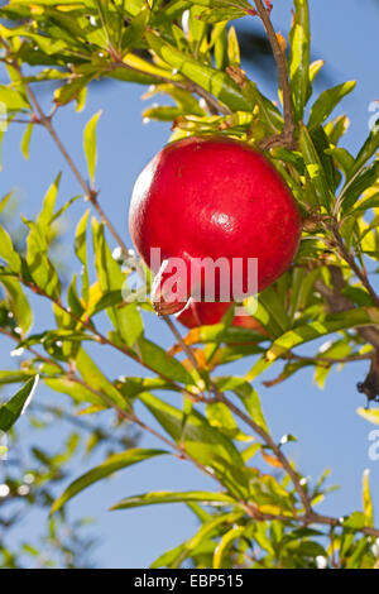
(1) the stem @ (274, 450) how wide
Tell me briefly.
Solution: Something like 0.3 centimetres.
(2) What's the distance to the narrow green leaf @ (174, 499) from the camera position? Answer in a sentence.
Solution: The narrow green leaf @ (174, 499) sits about 60.4 centimetres away.
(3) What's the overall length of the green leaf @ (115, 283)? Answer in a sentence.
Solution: I'd guess 7.2 centimetres.
